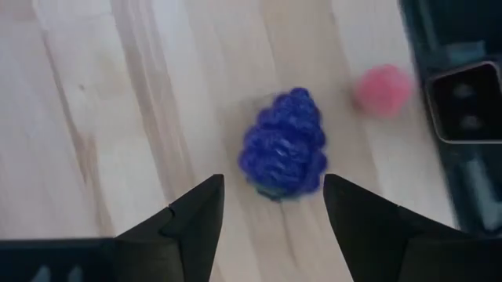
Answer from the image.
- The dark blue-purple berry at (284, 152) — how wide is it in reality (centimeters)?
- 4.7cm
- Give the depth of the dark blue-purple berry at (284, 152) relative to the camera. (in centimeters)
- 12.6cm
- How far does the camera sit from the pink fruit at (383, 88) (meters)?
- 0.144m
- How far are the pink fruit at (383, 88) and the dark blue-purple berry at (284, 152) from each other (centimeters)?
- 7.1cm
